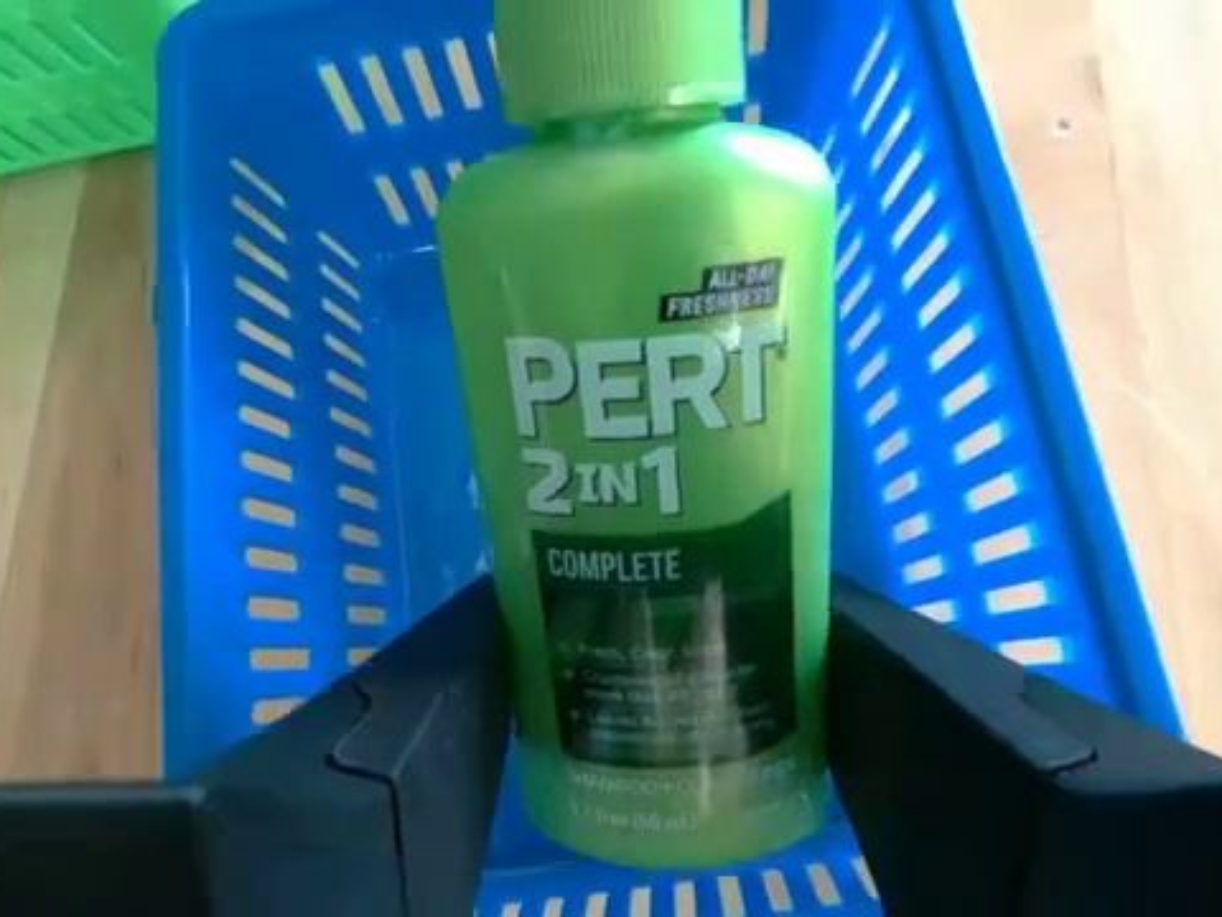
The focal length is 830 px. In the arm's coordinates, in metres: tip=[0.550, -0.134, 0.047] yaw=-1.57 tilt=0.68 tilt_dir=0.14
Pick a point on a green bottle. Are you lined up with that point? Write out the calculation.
Green bottle: at (637, 485)
Where the gripper would land, going straight down: (672, 599)
Error right in the picture ≈ -0.002 m
Error up in the picture ≈ 0.005 m
Picture right, in the arm's axes = (cos(yaw), sin(yaw)) = (cos(-1.57), sin(-1.57)) = (0.001, -1.000)
Picture up, in the arm's axes = (-sin(yaw), cos(yaw)) = (1.000, 0.001)
Move = error right * picture right + error up * picture up = -0.002 * (0.001, -1.000) + 0.005 * (1.000, 0.001) = (0.005, 0.002) m
Target = tip + move = (0.550, -0.134) + (0.005, 0.002) = (0.555, -0.132) m
Length of the move = sqrt(0.005^2 + 0.002^2) = 0.005 m
Lined up (within 0.02 m)? 0.005 < 0.02, so yes
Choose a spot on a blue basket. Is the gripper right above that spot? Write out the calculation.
Blue basket: at (245, 383)
Where the gripper would land, going straight down: (672, 599)
Error right in the picture ≈ -0.062 m
Error up in the picture ≈ 0.032 m
Picture right, in the arm's axes = (cos(yaw), sin(yaw)) = (cos(-1.57), sin(-1.57)) = (0.001, -1.000)
Picture up, in the arm's axes = (-sin(yaw), cos(yaw)) = (1.000, 0.001)
Move = error right * picture right + error up * picture up = -0.062 * (0.001, -1.000) + 0.032 * (1.000, 0.001) = (0.032, 0.062) m
Target = tip + move = (0.550, -0.134) + (0.032, 0.062) = (0.582, -0.072) m
Length of the move = sqrt(0.032^2 + 0.062^2) = 0.070 m
Lined up (within 0.02 m)? 0.070 >= 0.02, so no
